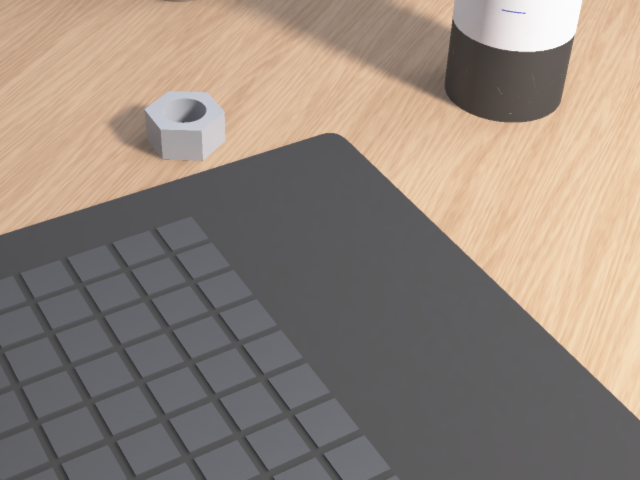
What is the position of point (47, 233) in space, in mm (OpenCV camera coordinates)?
(-110, -3, 441)

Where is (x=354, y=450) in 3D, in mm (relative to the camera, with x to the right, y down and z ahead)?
(11, 70, 360)

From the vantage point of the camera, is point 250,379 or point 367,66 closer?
point 250,379

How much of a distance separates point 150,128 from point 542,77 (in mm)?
188

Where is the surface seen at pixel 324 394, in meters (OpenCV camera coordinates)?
(0.002, 0.054, 0.378)

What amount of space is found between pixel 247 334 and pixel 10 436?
9.1 centimetres

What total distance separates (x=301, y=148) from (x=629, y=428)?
19.7 centimetres

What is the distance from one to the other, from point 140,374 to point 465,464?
11.7cm

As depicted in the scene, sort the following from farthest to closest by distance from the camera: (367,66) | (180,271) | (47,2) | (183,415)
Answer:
1. (47,2)
2. (367,66)
3. (180,271)
4. (183,415)

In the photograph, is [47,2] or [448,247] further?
[47,2]

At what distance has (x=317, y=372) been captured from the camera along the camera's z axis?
15.26 inches

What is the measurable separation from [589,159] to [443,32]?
13.1 cm

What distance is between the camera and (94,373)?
1.255 feet

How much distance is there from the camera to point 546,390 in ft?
1.262

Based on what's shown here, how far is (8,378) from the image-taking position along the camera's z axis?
38.1 cm

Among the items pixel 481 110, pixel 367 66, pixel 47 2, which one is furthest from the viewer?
pixel 47 2

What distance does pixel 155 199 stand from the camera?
0.461 m

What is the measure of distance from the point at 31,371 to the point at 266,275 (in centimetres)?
9.7

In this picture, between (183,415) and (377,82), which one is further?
(377,82)

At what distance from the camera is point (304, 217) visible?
1.491 ft

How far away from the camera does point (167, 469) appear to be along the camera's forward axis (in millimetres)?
353

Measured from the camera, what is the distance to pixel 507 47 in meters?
0.510

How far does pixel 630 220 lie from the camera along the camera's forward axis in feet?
1.573
